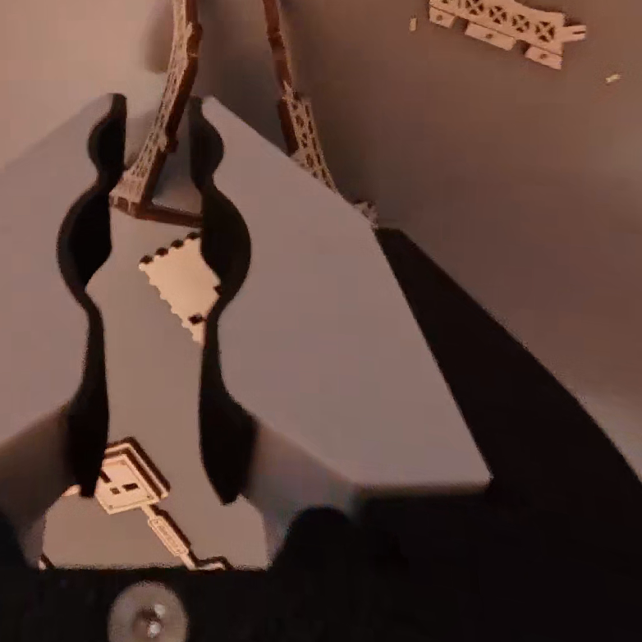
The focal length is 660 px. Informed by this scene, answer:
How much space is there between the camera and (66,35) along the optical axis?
14.7 cm

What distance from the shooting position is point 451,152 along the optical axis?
0.544 feet

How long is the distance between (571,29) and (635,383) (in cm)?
9.6

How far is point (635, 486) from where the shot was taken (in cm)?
7.8

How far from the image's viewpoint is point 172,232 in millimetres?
181

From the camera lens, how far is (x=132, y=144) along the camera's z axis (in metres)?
0.165

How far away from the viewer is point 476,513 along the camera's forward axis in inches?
2.87

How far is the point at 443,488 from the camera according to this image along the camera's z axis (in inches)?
2.91

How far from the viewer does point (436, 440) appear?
0.254ft

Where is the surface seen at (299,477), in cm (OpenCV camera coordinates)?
(-0.3, 1.5, 7.3)

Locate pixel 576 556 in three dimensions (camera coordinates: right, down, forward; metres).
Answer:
(0.021, 0.019, 0.072)

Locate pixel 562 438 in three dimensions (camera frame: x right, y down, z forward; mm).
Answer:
(23, 10, 81)

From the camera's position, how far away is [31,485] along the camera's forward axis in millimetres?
69
